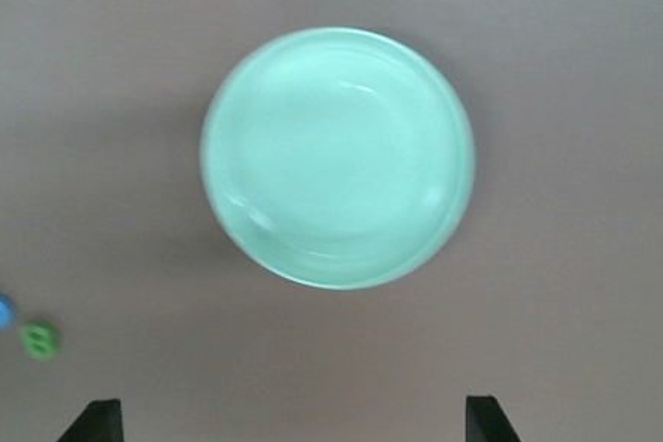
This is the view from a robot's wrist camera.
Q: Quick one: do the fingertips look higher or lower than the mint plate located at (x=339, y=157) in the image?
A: lower
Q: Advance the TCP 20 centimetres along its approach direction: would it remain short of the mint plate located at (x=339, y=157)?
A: yes
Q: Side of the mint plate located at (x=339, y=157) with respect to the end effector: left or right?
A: right
